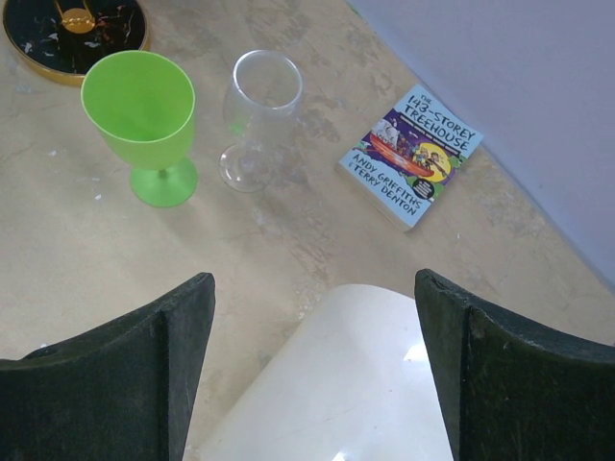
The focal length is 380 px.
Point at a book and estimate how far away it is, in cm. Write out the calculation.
Position in the image: (405, 162)
Opposite edges: (376, 123), (445, 185)
Size in the image = √((445 − 376)² + (185 − 123)²) = 93 px
Real size ≈ 13.0 cm
Distance from the camera = focal length × real size / size in the image = 380 × 13.0 / 93 = 53.1 cm
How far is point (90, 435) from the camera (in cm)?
6.9
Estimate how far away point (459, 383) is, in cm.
10.3
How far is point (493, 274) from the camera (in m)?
0.538
